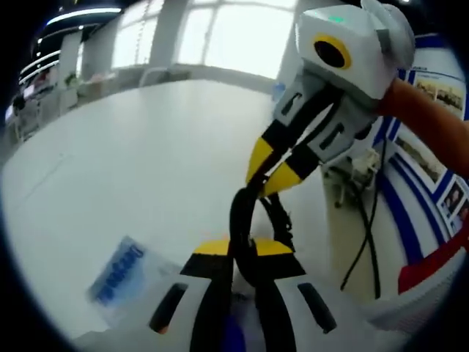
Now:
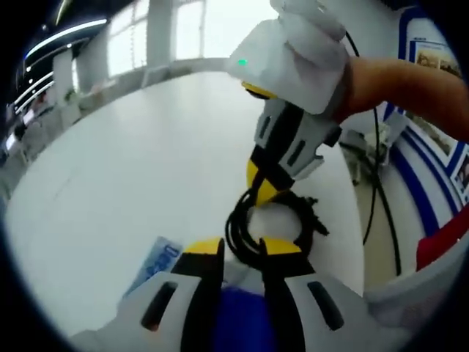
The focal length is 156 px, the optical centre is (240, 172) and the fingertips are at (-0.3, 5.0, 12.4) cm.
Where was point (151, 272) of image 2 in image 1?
[116, 268]
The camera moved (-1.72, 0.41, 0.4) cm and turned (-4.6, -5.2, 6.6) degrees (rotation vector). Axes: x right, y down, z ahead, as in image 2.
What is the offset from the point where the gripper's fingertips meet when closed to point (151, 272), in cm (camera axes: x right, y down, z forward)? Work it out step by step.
Same point in image 1: (116, 268)
Lens distortion: too large to triangulate
Depth ≈ 10.4 cm
Right of the camera ≈ -8.2 cm
Down from the camera ≈ 9.2 cm
From the fingertips = (right, down, depth) - fingertips = (-8.2, 9.2, 10.4) - (-0.3, 5.0, 12.4) = (-7.9, 4.2, -2.0) cm
Between the fingers? no
